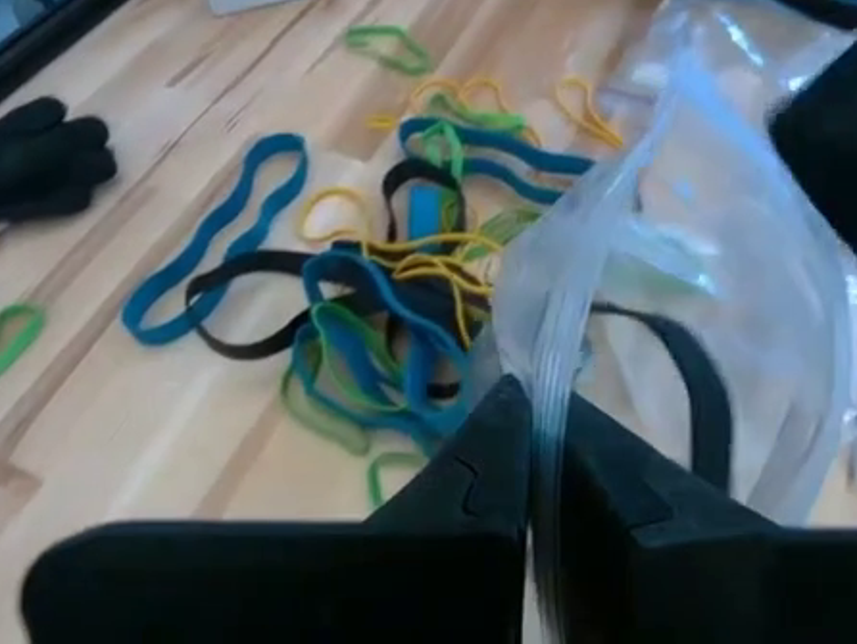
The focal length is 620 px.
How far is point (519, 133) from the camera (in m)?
0.42
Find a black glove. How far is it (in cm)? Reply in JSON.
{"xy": [27, 166], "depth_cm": 36.4}
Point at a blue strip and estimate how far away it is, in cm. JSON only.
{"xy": [275, 145], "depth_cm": 40.8}
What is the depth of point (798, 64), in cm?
44.8
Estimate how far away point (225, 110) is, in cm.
43.5
